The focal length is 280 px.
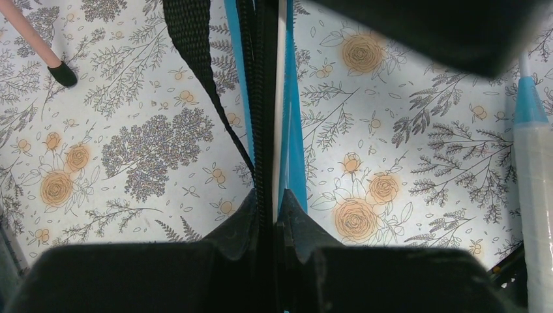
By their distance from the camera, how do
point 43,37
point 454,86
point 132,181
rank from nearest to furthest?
1. point 454,86
2. point 132,181
3. point 43,37

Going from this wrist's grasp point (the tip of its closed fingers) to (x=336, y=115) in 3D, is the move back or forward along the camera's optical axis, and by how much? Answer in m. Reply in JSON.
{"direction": "forward", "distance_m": 0.138}

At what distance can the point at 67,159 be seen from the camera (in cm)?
31.5

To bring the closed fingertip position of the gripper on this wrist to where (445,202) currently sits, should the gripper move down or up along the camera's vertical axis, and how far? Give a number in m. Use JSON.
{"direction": "down", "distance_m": 0.022}

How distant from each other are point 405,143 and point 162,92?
0.27 meters

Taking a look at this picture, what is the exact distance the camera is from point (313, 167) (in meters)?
0.28

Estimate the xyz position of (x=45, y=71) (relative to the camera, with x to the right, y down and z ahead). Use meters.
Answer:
(-0.281, -0.106, 0.335)

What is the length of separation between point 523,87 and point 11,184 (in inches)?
21.31

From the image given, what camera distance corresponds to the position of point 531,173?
9.38 inches

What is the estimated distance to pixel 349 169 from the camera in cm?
27.8

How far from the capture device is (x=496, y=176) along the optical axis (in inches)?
10.31

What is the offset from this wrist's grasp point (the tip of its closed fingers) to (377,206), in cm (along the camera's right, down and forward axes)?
(9.9, 2.7, 12.1)

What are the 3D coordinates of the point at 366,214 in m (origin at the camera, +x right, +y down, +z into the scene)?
(0.085, 0.053, 0.270)

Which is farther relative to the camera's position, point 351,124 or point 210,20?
point 210,20

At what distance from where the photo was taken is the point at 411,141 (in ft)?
0.90

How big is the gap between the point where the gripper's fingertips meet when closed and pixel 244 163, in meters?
0.15

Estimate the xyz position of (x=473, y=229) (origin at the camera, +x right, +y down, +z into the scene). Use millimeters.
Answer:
(181, 65, 258)

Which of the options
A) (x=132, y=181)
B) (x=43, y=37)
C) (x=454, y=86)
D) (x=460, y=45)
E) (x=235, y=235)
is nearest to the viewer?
(x=460, y=45)

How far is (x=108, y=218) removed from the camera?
299 millimetres

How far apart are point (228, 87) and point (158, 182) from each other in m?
0.13

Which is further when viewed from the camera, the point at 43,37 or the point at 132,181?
the point at 43,37

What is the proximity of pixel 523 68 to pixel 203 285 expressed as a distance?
1.172 feet

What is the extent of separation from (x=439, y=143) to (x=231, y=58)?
234 millimetres

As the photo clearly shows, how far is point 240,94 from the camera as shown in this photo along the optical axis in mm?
302

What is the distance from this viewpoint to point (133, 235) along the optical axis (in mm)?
293

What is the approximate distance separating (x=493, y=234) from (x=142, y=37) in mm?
422

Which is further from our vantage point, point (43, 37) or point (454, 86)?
point (43, 37)
